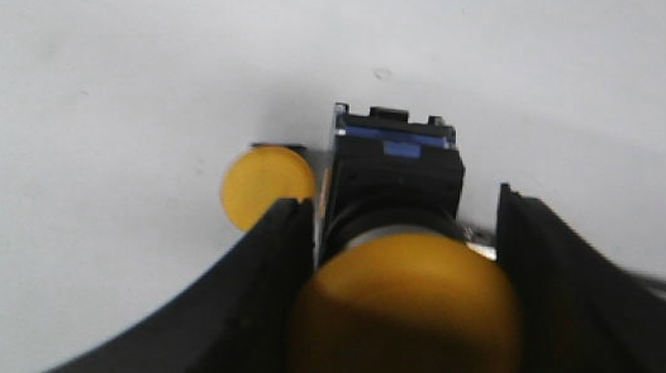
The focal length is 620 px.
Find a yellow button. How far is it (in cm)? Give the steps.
Position in the image: (267, 175)
Edges: (223, 203), (305, 161)
Size in the image = sqrt((305 - 223)**2 + (203 - 161)**2) = 92 px
Real size ~ 3.7 cm
Depth = focal length * real size / size in the image = 620 * 3.7 / 92 = 24.9 cm
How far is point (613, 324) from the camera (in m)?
0.075
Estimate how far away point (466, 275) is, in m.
0.096
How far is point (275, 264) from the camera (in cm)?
9.5
